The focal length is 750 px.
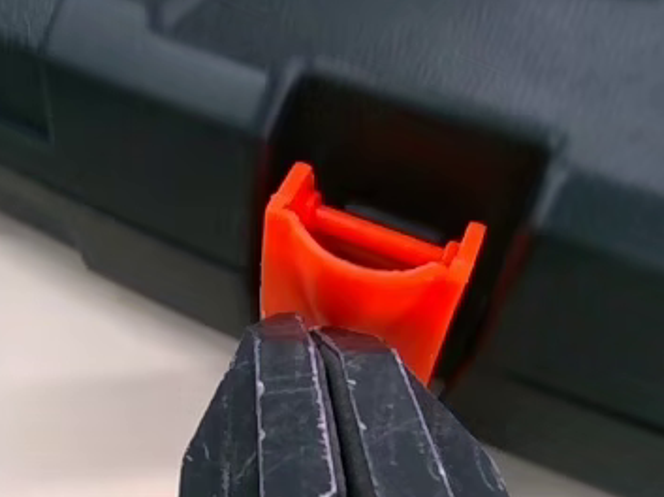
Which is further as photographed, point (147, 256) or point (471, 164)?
point (147, 256)

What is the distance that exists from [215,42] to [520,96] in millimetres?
41

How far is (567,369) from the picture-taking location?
0.353ft

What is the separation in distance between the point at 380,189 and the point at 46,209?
0.069 metres

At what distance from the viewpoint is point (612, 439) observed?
0.379 ft

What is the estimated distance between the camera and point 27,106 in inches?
4.69

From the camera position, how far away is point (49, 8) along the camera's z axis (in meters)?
0.110

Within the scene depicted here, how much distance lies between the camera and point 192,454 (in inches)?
2.69

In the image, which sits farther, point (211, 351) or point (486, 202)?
point (211, 351)

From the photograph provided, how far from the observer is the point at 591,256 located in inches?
3.68

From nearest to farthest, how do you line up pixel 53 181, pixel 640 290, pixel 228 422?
pixel 228 422, pixel 640 290, pixel 53 181

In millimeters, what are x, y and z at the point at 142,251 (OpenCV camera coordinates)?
(-34, 0, 131)

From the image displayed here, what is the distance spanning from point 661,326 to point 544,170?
2.5 cm

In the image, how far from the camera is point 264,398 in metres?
0.073

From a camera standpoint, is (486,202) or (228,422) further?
(486,202)

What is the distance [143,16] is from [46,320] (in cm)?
6.7

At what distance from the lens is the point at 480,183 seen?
0.332ft

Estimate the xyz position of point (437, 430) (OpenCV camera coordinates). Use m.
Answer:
(0.010, 0.017, 0.072)

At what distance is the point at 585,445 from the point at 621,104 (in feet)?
0.173

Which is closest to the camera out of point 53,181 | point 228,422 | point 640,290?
point 228,422

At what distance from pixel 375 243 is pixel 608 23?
4.7 cm

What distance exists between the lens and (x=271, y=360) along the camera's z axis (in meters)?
0.082

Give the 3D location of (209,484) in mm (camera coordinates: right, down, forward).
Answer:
(-11, 21, 64)
